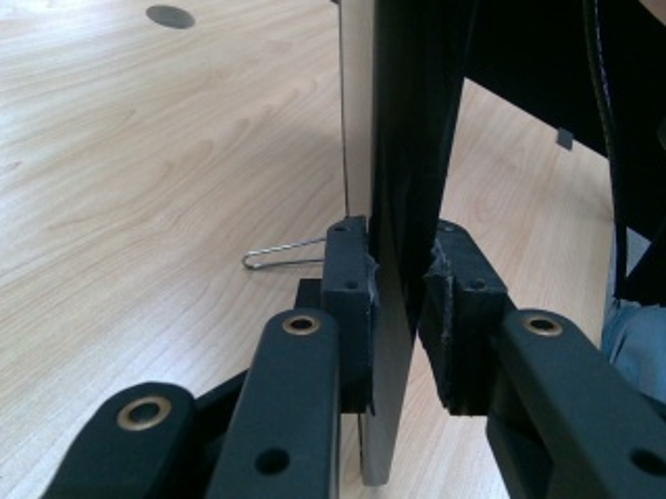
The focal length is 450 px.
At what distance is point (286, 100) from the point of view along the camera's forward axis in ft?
1.44

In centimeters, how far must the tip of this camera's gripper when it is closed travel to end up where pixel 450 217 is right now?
30.1

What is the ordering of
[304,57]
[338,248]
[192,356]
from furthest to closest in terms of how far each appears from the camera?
[304,57], [192,356], [338,248]

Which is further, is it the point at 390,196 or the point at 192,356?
the point at 192,356

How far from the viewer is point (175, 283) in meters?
0.28

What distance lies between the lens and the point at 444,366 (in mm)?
85

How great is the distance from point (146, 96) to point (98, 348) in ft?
0.76

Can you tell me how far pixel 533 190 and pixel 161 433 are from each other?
0.48 m

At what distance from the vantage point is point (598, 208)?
1.588 feet

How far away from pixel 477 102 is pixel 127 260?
1.524 ft

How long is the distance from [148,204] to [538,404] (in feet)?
0.97

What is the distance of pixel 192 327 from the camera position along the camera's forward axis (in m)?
0.26

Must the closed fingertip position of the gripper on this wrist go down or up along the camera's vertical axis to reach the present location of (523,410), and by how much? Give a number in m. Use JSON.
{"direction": "down", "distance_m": 0.019}

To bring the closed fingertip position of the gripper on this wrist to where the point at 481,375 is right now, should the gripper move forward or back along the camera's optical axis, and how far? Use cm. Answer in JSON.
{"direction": "back", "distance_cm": 2.8}

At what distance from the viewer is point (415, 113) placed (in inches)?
2.84

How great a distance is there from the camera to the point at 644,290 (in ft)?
1.63

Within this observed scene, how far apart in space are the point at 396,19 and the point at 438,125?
1.7 centimetres

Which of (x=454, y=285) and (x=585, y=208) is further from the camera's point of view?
(x=585, y=208)

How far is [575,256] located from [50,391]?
416 millimetres

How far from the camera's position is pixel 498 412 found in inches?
3.03

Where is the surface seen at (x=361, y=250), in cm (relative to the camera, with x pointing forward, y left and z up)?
(9.5, -0.6, 0.0)

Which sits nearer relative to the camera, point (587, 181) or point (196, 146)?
point (196, 146)

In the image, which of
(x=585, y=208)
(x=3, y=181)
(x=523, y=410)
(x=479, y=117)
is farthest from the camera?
(x=479, y=117)

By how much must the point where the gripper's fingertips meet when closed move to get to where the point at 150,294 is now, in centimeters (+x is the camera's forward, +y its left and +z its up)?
(15.4, 12.0, -2.0)

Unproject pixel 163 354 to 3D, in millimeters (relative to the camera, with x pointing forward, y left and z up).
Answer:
(245, 91, -57)

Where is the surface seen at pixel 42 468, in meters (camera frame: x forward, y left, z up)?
(0.198, 0.126, -0.095)

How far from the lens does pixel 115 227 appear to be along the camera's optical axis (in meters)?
0.29
